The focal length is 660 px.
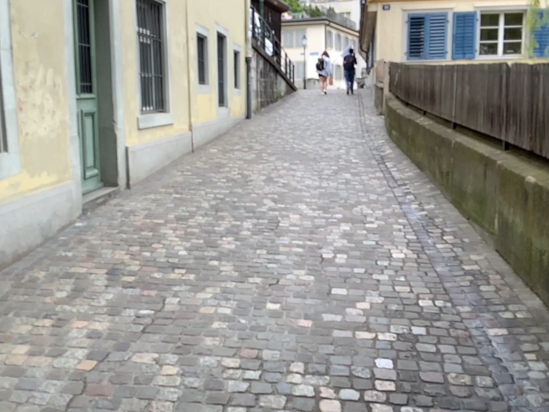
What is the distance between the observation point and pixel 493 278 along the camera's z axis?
4297 mm

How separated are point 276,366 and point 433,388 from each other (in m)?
0.71

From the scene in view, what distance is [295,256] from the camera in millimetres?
4738

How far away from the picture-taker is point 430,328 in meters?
3.55

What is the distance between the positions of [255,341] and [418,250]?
2002 mm

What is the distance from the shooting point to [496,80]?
4.76 m

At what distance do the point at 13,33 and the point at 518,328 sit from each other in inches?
141

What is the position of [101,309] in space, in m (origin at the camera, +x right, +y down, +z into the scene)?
(-0.96, 0.57, 3.67)

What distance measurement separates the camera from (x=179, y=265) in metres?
4.46

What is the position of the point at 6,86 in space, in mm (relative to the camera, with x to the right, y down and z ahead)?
(-1740, -776, 4266)

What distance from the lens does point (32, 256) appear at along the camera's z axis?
15.0ft

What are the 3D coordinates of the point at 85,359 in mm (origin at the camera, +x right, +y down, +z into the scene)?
(-875, 711, 3078)

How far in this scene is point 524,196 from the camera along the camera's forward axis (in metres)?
4.09

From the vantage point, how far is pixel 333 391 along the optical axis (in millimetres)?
2880

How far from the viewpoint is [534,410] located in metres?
2.76
